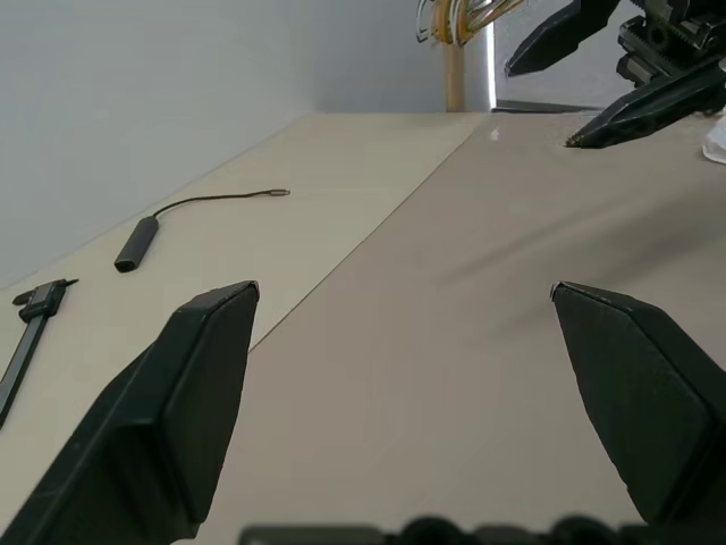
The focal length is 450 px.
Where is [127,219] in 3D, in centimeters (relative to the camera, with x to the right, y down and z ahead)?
(-34.5, -7.8, 66.5)

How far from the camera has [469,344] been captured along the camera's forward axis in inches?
12.73

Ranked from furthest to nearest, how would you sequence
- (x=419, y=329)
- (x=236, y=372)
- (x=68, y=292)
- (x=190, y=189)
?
(x=190, y=189), (x=68, y=292), (x=419, y=329), (x=236, y=372)

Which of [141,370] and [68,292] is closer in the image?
[141,370]

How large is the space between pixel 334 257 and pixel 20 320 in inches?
13.73

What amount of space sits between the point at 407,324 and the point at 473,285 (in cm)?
7.2

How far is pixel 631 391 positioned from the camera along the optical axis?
0.248ft

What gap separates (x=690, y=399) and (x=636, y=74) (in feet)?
0.827

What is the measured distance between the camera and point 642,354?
73 mm

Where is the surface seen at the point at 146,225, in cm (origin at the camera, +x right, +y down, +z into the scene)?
(-28.7, -6.3, 60.3)

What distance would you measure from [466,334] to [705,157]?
15.39 inches

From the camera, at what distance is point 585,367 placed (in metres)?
0.092

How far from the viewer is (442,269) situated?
0.413 meters

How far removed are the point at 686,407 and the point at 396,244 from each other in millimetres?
406

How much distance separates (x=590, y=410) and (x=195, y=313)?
0.079 meters

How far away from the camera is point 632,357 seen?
0.075 metres

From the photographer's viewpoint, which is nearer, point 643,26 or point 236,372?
point 236,372

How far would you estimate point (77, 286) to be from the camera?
20.85 inches

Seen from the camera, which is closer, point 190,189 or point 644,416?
point 644,416

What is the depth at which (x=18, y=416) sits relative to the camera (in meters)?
0.363

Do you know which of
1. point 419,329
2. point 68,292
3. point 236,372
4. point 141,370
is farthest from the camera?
point 68,292

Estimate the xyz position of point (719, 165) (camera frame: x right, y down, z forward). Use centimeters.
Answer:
(38.6, -11.5, 47.7)

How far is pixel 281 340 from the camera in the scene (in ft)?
1.218
